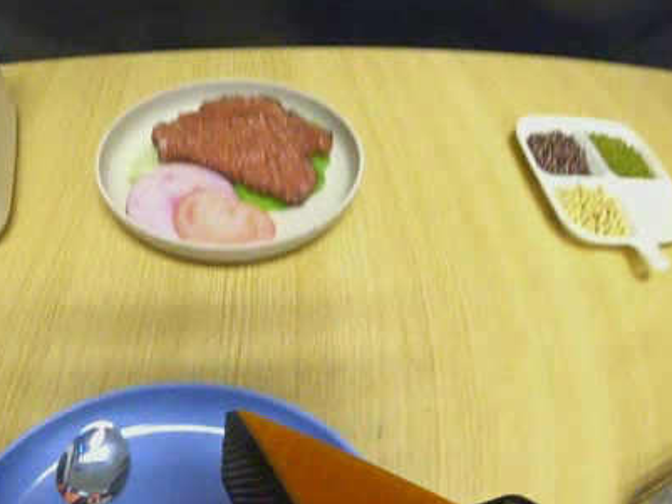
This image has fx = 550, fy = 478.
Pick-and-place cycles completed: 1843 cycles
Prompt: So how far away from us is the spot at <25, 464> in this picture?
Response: It's 23 cm away.

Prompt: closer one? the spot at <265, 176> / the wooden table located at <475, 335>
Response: The closer one is the wooden table located at <475, 335>.

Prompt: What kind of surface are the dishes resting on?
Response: A light wood-grain tabletop

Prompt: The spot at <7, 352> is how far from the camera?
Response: That's 29 cm.

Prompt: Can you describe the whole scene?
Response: A pale plate holding a piece of browned meat with green leaves and round pink and reddish slices sits on a light wood-grain table. To the right is a white divided dish with dark, green and pale yellow contents in its sections. In the foreground are part of a blue dish with a shiny silver object on it and an orange and black gripper finger.

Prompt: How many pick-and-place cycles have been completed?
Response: 1843 pick-and-place cycles have been completed.

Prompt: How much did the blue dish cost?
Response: I can't tell the blue dish's price from a photo.

